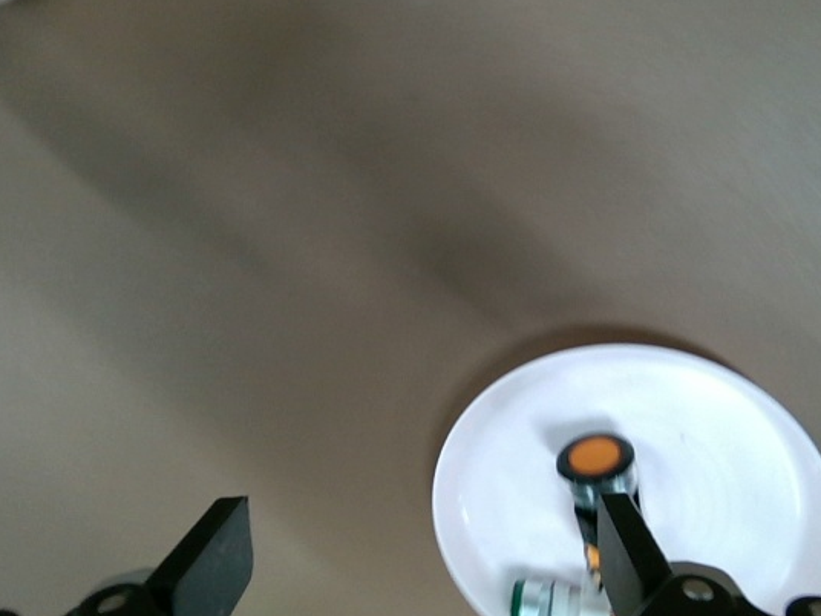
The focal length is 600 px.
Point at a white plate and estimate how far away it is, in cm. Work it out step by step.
Location: (737, 489)
Endpoints: (436, 523), (820, 456)
Apparent size = sqrt((820 - 436)**2 + (523 - 456)**2) = 390 px
Actual size ~ 18.1 cm
Distance from the camera = focal length * actual size / apparent size = 600 * 18.1 / 390 = 27.8 cm
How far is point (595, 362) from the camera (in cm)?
26.3
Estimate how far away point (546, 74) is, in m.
0.25
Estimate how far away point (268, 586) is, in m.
0.36
